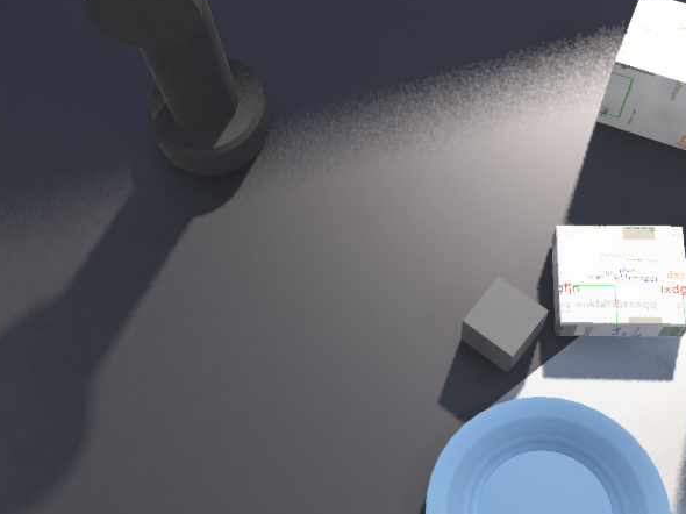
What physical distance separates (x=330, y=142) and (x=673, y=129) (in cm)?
24.1

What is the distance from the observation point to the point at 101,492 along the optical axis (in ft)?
2.043

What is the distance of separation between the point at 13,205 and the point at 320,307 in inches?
9.59

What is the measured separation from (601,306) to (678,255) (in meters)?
0.062

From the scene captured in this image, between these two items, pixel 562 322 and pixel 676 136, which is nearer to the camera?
pixel 562 322

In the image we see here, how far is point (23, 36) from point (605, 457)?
21.26 inches

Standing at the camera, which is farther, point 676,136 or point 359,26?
point 359,26

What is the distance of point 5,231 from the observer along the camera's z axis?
2.298ft

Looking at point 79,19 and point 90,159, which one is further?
point 79,19

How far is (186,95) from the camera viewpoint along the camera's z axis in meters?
0.634

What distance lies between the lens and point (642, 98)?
2.124 feet

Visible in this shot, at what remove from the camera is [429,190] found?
0.686m

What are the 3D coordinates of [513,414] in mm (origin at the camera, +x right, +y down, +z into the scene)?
(107, 99, 605)

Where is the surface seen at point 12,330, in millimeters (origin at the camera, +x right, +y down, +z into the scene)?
(-231, 51, 671)

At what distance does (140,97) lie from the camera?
2.411ft

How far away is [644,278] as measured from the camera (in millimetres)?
617

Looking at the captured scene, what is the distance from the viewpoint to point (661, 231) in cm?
62.8
